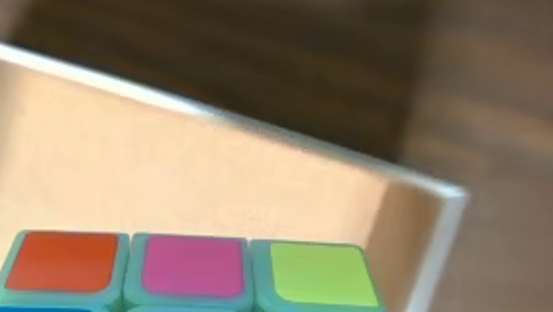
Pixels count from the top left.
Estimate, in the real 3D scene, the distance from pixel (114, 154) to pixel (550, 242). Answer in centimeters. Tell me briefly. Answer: 18.4 centimeters
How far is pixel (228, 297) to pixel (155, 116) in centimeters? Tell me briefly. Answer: Best guess: 19.8 centimeters.
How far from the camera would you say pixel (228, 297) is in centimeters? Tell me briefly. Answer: Pixel (228, 297) sits about 8.6 centimeters away.
